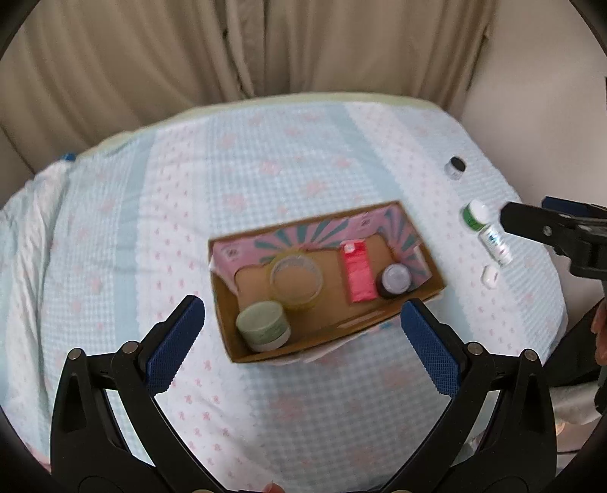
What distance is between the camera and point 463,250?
1.483 feet

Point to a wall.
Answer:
[550,95]

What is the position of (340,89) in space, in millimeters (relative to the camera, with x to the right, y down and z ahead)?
(134, -549, 728)

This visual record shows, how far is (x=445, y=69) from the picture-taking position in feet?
2.247

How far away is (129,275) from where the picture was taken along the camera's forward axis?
14.95 inches

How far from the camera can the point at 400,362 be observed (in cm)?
33.0

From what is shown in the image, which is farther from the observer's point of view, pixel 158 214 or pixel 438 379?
pixel 158 214

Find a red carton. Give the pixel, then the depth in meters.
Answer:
[357, 277], 0.375 meters

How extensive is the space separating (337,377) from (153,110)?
900mm

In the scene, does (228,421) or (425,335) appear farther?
(228,421)

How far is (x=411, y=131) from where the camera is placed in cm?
67.9

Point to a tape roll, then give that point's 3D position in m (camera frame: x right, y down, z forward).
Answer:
(296, 280), at (-0.012, 0.072, 0.390)

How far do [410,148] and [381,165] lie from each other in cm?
15.7

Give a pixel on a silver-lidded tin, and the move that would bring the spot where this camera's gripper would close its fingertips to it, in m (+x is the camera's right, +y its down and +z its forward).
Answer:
(397,279), offset (0.160, 0.037, 0.243)

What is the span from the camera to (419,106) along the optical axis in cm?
78.3

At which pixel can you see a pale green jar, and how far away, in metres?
[263, 326], 0.308 metres

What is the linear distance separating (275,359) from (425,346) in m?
0.225

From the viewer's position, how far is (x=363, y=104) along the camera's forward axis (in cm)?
73.6

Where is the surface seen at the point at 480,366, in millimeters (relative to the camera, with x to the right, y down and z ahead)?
(61, 44, 53)

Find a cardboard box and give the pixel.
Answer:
(415, 294)

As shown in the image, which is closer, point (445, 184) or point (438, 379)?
point (438, 379)

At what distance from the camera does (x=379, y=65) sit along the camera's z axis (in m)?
0.649

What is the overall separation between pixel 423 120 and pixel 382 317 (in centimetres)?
80.7
